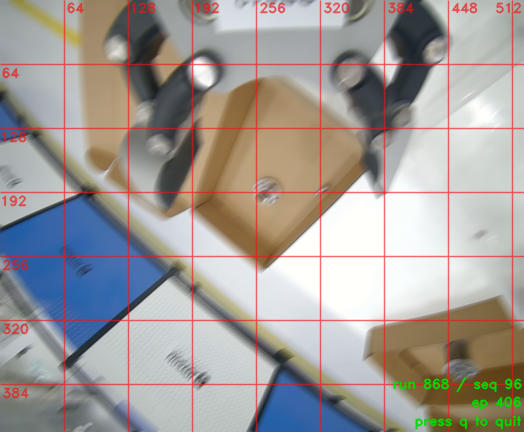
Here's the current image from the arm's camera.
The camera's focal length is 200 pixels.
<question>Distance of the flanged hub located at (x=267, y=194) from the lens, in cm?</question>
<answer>about 37.6 centimetres</answer>
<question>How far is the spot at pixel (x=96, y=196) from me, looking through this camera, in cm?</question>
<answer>about 193.1 centimetres</answer>
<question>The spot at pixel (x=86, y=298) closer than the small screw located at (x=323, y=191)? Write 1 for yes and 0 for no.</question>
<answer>0</answer>
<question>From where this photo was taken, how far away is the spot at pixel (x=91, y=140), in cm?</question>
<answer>about 38.1 centimetres</answer>
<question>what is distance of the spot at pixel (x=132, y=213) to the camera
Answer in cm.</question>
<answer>about 176.9 centimetres</answer>
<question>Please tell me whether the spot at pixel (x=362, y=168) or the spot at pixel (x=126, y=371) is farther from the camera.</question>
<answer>the spot at pixel (x=126, y=371)</answer>
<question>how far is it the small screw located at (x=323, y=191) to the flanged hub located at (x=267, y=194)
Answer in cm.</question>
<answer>about 10.3 centimetres</answer>
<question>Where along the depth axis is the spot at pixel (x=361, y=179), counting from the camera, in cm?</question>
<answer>about 30.5 centimetres</answer>
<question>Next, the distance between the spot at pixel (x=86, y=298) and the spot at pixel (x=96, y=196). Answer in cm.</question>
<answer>about 107.0 centimetres</answer>
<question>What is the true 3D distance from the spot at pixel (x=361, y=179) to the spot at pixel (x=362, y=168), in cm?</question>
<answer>about 4.5 centimetres</answer>
